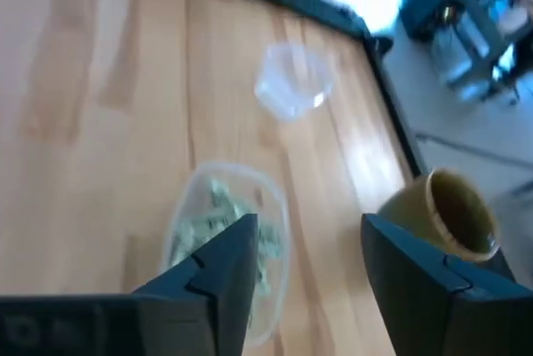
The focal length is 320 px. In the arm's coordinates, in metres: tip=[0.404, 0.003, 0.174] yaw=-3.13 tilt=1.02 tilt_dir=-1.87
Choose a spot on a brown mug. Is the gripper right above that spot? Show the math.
Brown mug: pixel (442, 192)
Spot straight below the gripper: (190, 321)
Gap right in the picture ≈ 0.239 m
Gap up in the picture ≈ 0.140 m
Picture right, in the arm's axes = (cos(yaw), sin(yaw)) = (cos(-3.13), sin(-3.13)) = (-1.000, -0.012)
Picture up, in the arm's axes = (-sin(yaw), cos(yaw)) = (0.012, -1.000)
Move = gap right × picture right + gap up × picture up = 0.239 × (-1.000, -0.012) + 0.140 × (0.012, -1.000) = (-0.237, -0.143) m
New position = tip + move = (0.404, 0.003) + (-0.237, -0.143) = (0.167, -0.140) m
Length of the move = √((-0.237)² + (-0.143)²) = 0.277 m
Lined up (within 0.02 m)? 0.277 ≥ 0.02, so no
